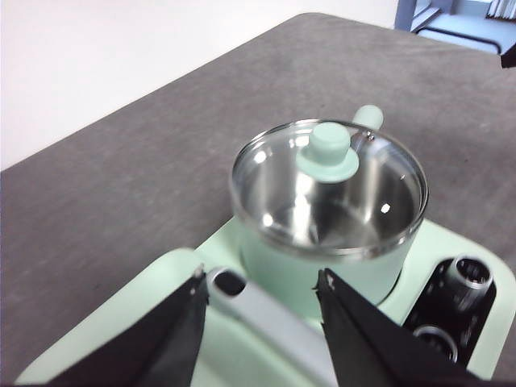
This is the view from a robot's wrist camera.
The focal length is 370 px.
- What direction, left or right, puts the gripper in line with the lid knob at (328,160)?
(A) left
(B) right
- B
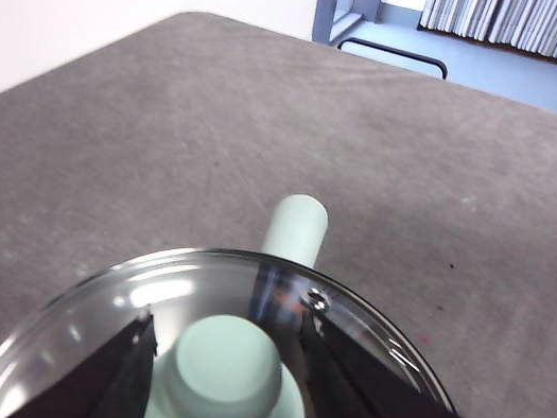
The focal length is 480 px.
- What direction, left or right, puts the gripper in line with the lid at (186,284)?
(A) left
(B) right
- A
